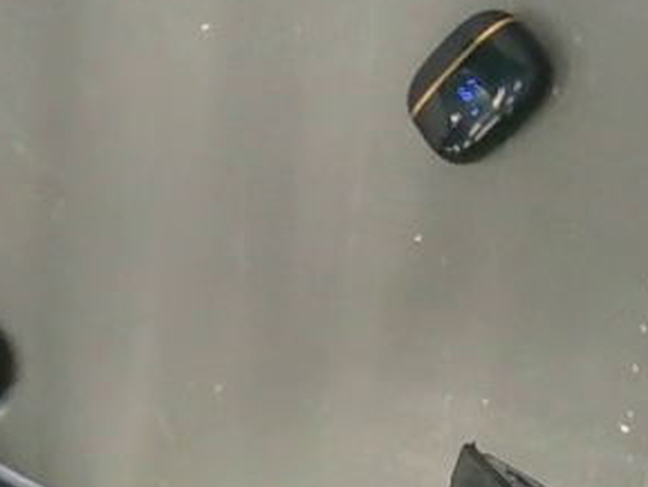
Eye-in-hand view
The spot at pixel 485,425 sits 0.354 meters from the camera.
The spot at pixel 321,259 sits 0.410 meters from the camera.
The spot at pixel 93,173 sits 0.522 meters from the camera.
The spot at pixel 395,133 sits 0.386 meters from the camera.
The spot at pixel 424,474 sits 0.371 meters from the camera.
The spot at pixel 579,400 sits 0.331 meters from the camera.
